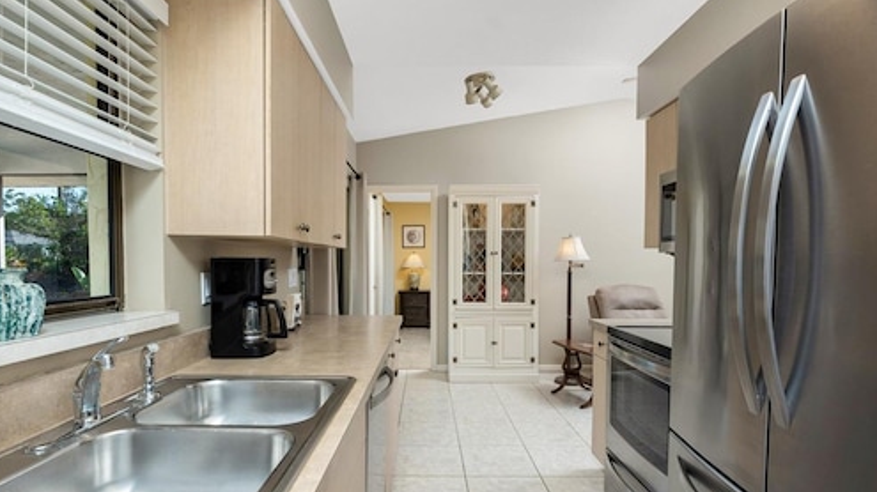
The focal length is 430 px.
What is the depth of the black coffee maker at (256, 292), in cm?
157.4
